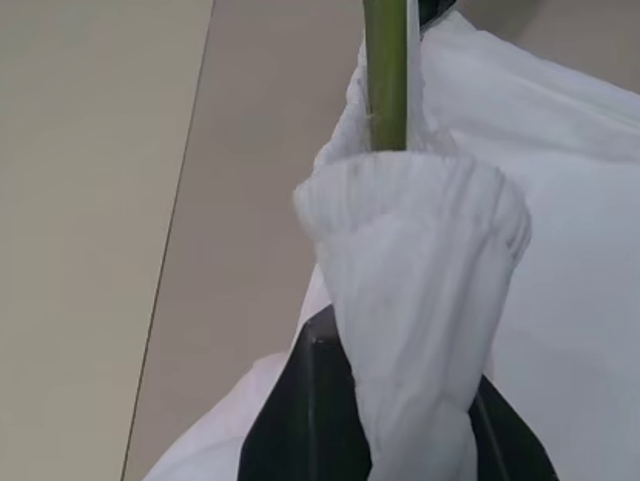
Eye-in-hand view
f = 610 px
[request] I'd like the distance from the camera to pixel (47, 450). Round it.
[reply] 32cm
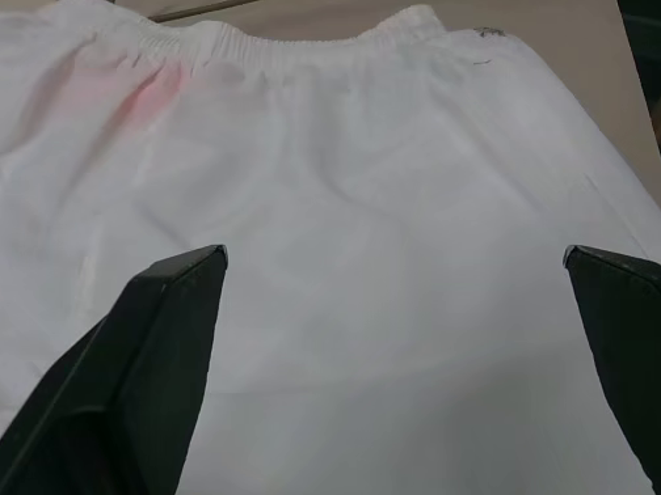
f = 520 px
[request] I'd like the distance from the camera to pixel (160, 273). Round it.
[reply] 8cm
